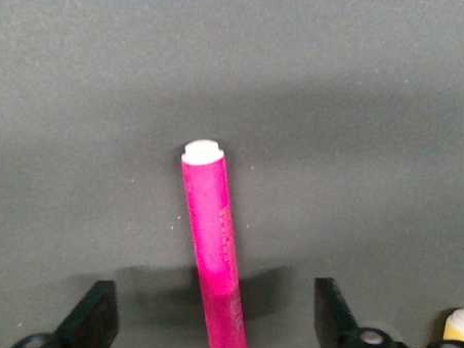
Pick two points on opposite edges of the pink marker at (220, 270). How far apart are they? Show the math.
Real span ≈ 1.5 cm
Endpoints: (198, 273), (237, 268)
Span in pixels = √((237 − 198)² + (273 − 268)²) = 39 px
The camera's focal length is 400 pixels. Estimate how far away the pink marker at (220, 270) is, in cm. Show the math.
Distance = focal length × real span / span in pixels = 400 × 1.5 / 39 = 15.4 cm
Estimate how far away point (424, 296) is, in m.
0.177
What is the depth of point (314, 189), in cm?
16.0
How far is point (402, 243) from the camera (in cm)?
16.9
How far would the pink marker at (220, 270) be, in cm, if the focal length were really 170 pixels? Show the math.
Distance = focal length × real span / span in pixels = 170 × 1.5 / 39 = 6.5 cm
